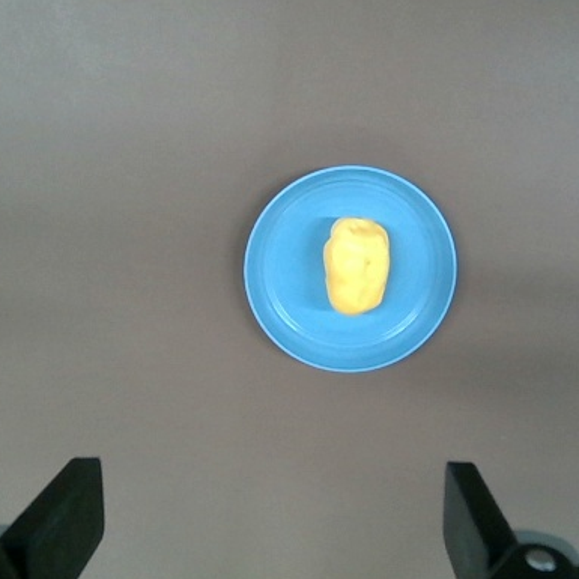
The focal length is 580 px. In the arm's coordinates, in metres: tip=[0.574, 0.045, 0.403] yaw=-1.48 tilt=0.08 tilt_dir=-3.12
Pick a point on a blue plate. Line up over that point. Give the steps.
Blue plate: pixel (292, 309)
Spot straight below the gripper: (304, 245)
Gap right in the image ≈ -0.013 m
Gap up in the image ≈ -0.063 m
Image right, in the arm's axes = (cos(yaw), sin(yaw)) = (cos(-1.48), sin(-1.48)) = (0.091, -0.996)
Image up, in the arm's axes = (-sin(yaw), cos(yaw)) = (0.996, 0.091)
Move = gap right × image right + gap up × image up = -0.013 × (0.091, -0.996) + (-0.063) × (0.996, 0.091) = (-0.064, 0.007) m
Target = tip + move = (0.574, 0.045) + (-0.064, 0.007) = (0.510, 0.052) m
Distance to move = √((-0.064)² + 0.007²) = 0.064 m
Lined up before the move (within 0.02 m)? 0.064 ≥ 0.02, so no
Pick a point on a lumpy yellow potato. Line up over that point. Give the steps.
Lumpy yellow potato: pixel (355, 248)
Spot straight below the gripper: (304, 245)
Gap right in the image ≈ 0.046 m
Gap up in the image ≈ 0.004 m
Image right, in the arm's axes = (cos(yaw), sin(yaw)) = (cos(-1.48), sin(-1.48)) = (0.091, -0.996)
Image up, in the arm's axes = (-sin(yaw), cos(yaw)) = (0.996, 0.091)
Move = gap right × image right + gap up × image up = 0.046 × (0.091, -0.996) + 0.004 × (0.996, 0.091) = (0.008, -0.045) m
Target = tip + move = (0.574, 0.045) + (0.008, -0.045) = (0.582, 0.000) m
Distance to move = √(0.008² + (-0.045)²) = 0.046 m
Lined up before the move (within 0.02 m)? 0.046 ≥ 0.02, so no
